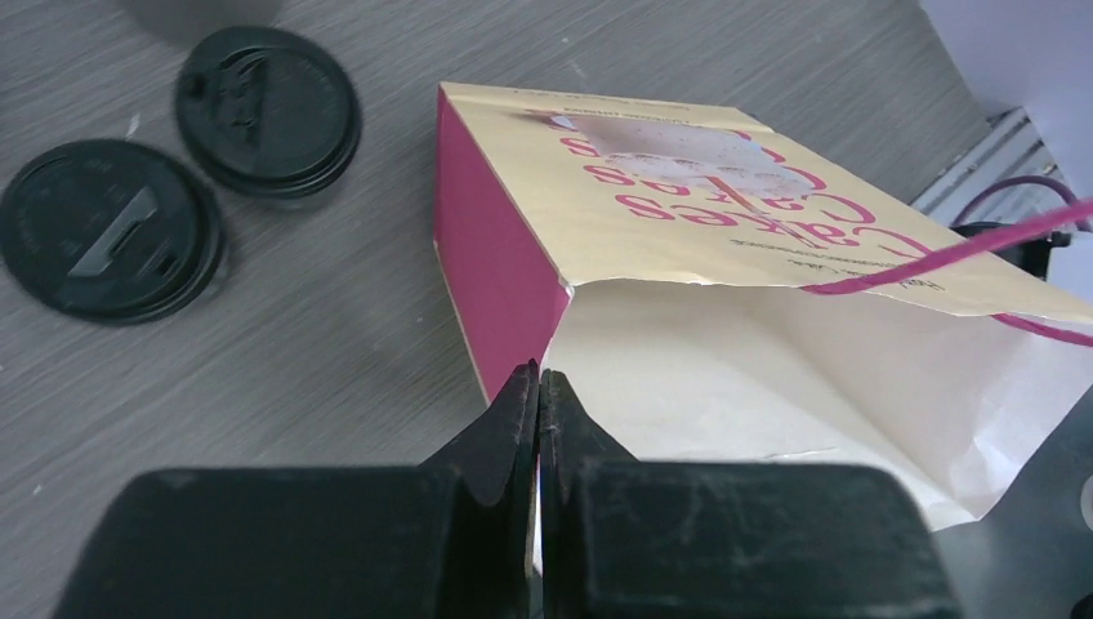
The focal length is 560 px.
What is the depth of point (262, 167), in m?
0.274
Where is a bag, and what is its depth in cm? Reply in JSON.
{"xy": [647, 225], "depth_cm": 17.2}
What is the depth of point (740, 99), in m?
0.489
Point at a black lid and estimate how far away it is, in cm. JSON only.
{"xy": [267, 108], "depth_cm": 27.9}
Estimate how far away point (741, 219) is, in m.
0.200
